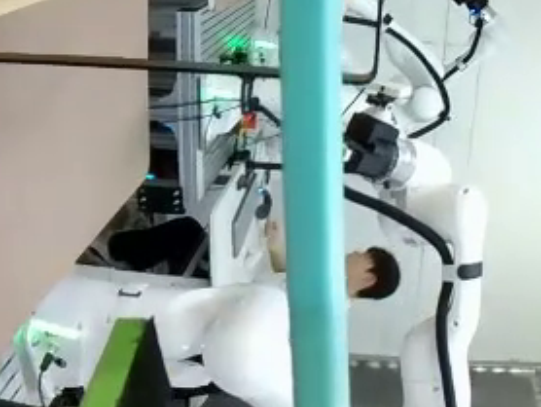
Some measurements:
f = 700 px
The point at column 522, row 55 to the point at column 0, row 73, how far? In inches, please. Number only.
126.2
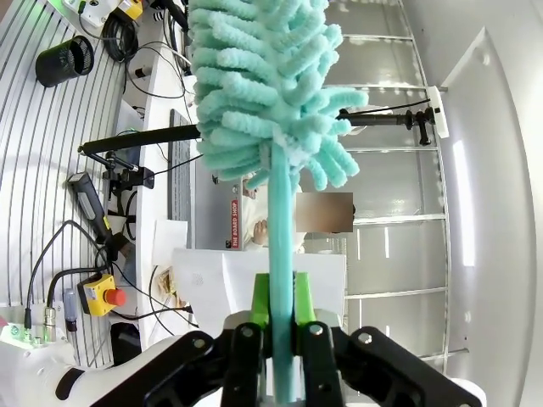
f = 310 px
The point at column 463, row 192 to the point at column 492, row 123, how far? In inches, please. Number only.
26.5
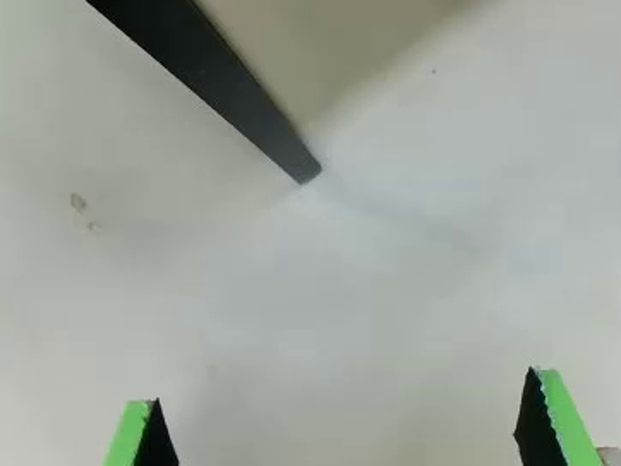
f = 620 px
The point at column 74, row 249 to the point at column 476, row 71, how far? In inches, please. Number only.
6.9
